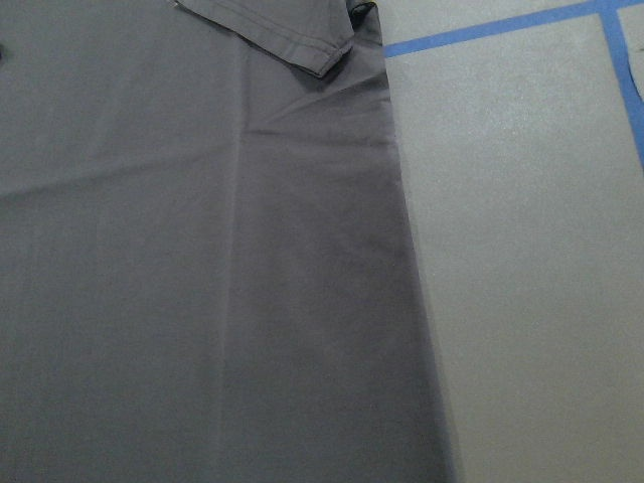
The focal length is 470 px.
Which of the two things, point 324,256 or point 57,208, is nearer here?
point 324,256

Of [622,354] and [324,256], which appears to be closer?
[622,354]

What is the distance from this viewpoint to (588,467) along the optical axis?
217mm

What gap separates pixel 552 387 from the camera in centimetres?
23.1

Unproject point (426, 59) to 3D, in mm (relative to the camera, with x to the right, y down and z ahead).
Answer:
(69, -120, 310)

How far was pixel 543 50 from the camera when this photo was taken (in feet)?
0.95

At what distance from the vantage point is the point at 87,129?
1.223 feet

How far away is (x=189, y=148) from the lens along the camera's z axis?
339 millimetres

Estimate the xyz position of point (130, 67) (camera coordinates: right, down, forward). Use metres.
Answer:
(-0.158, -0.141, 0.382)

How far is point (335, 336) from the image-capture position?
0.873ft

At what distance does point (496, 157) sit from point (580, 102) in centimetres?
5.8

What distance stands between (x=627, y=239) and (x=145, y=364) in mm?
288

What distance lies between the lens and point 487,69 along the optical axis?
0.970 ft

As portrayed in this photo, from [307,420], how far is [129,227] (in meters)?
0.18

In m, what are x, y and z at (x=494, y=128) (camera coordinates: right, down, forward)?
(0.104, -0.068, 0.282)

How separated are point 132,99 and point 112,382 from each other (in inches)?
8.53

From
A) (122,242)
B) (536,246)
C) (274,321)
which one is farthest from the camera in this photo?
(122,242)

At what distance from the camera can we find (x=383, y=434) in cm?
24.4

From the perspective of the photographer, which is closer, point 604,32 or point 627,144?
point 627,144

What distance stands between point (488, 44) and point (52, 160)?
1.107 ft

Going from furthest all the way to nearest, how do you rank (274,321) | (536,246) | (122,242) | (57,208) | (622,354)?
(57,208) > (122,242) > (274,321) > (536,246) > (622,354)

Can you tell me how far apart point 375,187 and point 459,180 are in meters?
0.05

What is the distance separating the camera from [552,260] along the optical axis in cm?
25.0
